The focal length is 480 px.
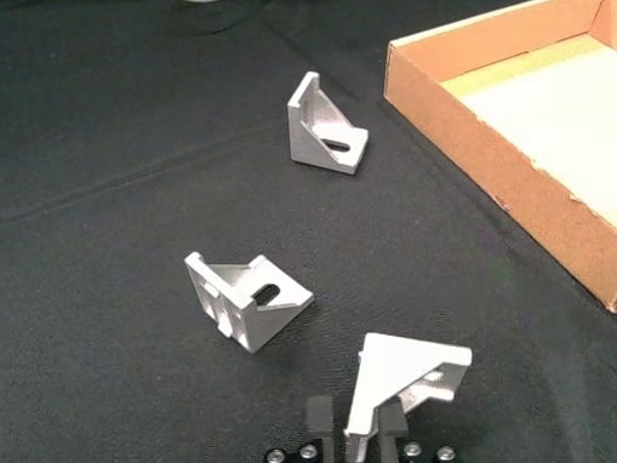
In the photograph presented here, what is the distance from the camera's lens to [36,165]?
0.949 feet

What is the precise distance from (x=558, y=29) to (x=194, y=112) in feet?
0.930

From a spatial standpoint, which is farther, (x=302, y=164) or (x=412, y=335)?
(x=302, y=164)

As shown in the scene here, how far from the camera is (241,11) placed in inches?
16.22

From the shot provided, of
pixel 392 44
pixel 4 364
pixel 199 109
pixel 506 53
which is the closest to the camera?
pixel 4 364

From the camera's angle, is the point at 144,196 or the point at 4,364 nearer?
the point at 4,364

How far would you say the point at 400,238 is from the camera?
0.826 feet

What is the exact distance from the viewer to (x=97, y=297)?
0.753ft

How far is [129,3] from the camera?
41.9cm

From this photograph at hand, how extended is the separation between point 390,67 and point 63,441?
10.69 inches

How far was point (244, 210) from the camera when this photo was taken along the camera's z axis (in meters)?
0.265

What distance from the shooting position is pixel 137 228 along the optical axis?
10.11 inches

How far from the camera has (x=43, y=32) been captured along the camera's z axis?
0.389 meters

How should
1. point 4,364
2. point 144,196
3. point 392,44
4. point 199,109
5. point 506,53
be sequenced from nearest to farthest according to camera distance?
point 4,364 → point 144,196 → point 392,44 → point 199,109 → point 506,53

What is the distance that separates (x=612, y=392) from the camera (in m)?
0.198

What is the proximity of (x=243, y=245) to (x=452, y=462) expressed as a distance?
0.153 metres

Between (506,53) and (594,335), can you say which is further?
(506,53)

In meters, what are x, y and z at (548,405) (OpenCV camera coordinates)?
(0.101, 0.073, 0.194)

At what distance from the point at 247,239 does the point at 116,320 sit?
7.5cm

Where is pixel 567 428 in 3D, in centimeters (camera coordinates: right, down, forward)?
(10.6, 8.1, 18.8)

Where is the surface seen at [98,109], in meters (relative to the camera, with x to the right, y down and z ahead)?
(-0.140, -0.081, 0.323)

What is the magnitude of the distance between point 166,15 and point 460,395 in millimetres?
373

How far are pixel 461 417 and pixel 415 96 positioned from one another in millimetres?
193
